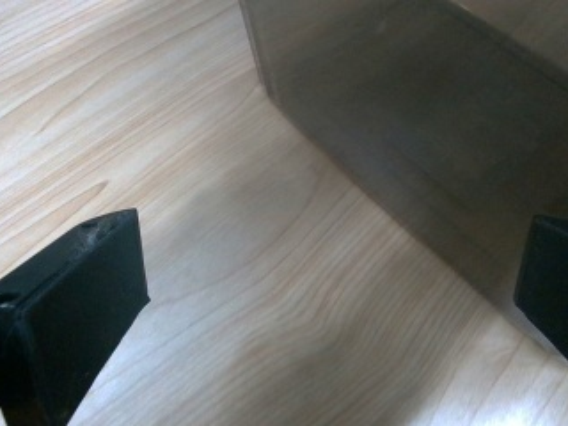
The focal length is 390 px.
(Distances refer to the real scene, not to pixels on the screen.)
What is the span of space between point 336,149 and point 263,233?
1.86 inches

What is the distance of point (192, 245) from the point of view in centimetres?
15.9

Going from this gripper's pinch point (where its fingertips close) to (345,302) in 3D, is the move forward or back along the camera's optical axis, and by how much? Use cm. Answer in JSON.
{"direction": "forward", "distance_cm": 3.3}

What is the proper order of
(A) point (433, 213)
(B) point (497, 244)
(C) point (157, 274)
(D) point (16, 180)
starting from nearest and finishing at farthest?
(B) point (497, 244)
(A) point (433, 213)
(C) point (157, 274)
(D) point (16, 180)

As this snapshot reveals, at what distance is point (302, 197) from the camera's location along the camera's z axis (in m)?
0.166

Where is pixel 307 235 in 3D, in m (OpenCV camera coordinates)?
(0.010, 0.009, 0.159)

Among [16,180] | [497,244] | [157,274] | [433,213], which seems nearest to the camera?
[497,244]

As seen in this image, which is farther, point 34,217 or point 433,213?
point 34,217

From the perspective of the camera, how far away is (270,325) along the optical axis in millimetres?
144

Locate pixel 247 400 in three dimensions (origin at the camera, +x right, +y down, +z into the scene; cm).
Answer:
(-1.3, 6.5, 13.3)

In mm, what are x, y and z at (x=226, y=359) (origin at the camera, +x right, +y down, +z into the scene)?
(-21, 53, 139)

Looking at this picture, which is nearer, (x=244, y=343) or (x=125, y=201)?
(x=244, y=343)

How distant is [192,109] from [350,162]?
83 millimetres

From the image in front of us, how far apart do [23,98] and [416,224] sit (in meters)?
0.198

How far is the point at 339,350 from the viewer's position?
0.456ft

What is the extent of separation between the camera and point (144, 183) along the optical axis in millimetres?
172

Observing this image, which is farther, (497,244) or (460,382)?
(460,382)

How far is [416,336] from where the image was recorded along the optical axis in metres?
0.140

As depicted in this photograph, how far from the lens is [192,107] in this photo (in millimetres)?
189

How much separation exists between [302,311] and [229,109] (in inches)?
4.06

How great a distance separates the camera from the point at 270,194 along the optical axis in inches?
6.60

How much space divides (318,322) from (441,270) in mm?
53

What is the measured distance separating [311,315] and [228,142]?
0.286 feet

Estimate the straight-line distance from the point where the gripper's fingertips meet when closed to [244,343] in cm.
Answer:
5.6

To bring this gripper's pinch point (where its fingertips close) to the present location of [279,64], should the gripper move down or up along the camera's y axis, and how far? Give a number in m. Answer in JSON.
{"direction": "up", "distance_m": 0.067}

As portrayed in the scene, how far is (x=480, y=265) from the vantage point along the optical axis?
4.96 inches

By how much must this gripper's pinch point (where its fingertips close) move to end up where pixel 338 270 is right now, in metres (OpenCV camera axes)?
(0.009, 0.015, 0.039)
